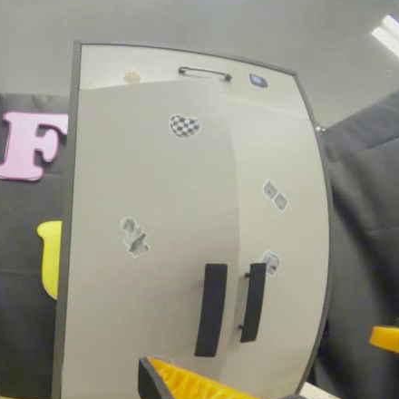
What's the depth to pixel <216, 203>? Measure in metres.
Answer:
I'd say 0.432 metres.
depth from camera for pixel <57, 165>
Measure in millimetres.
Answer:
Roughly 981 millimetres from the viewpoint.
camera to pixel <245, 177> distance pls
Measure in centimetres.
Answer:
It's roughly 58.8 centimetres from the lens.
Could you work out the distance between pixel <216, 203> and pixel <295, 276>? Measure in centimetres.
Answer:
Close to 29.2 centimetres.
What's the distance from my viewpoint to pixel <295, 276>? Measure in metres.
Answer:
Roughly 0.581 metres.
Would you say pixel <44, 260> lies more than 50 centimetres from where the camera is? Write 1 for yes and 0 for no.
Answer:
1
